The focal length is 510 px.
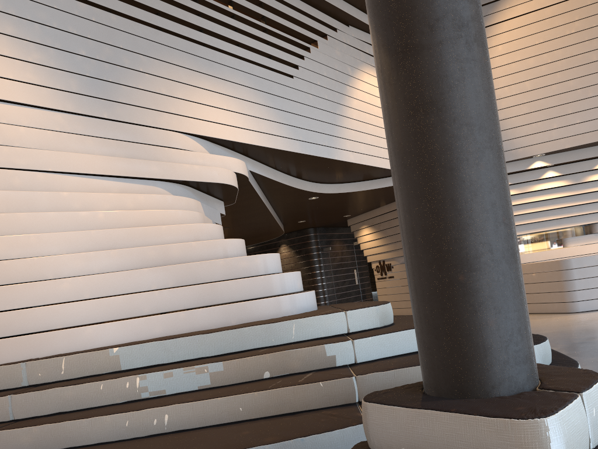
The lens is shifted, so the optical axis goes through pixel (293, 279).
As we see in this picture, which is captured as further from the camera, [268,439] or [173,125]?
[173,125]

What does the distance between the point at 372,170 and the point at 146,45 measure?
4677 millimetres

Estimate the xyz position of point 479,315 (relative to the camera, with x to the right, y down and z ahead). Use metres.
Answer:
(0.58, 0.11, 1.60)

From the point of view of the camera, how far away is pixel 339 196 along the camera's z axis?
32.5ft

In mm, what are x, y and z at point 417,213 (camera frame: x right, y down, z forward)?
(404, -216, 1675)

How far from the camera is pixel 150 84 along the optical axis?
509cm

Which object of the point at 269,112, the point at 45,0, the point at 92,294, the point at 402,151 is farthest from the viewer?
the point at 269,112

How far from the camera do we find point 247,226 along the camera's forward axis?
11.0 m

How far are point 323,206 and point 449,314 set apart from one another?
952 cm

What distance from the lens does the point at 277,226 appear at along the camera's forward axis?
11790mm

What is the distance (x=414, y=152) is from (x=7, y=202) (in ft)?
10.9

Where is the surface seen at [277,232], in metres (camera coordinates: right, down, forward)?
(-0.41, -1.21, 13.17)

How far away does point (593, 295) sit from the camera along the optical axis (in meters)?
8.44

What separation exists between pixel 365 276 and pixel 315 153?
7315mm

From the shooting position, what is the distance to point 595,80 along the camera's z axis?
821 cm

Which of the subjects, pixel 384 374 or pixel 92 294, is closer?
pixel 384 374

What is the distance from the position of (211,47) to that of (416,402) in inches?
212

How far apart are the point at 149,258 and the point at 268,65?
372 cm

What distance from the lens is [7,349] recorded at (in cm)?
347

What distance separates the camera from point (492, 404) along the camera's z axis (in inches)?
59.3

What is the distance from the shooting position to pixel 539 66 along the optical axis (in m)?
8.54

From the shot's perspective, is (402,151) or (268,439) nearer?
(402,151)

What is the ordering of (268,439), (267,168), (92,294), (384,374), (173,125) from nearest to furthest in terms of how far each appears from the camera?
(268,439) < (384,374) < (92,294) < (173,125) < (267,168)
